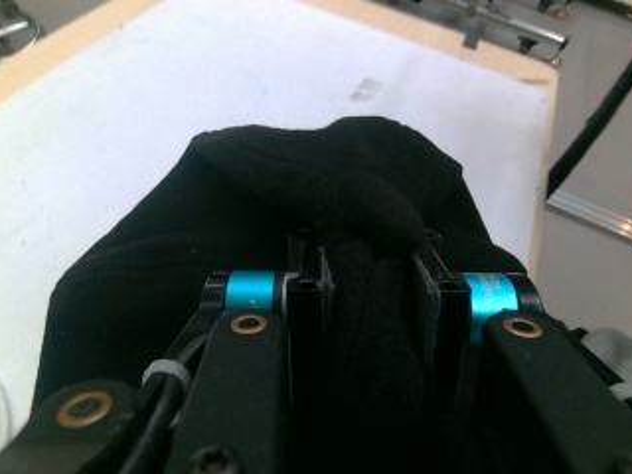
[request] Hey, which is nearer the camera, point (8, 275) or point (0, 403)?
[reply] Going with point (0, 403).
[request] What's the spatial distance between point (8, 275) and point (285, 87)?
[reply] The distance is about 320 mm.
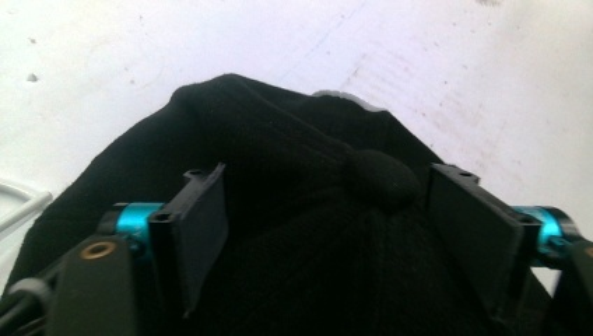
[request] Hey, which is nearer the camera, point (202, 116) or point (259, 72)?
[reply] Going with point (202, 116).
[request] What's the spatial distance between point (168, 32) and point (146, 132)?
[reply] The distance is about 119 mm.
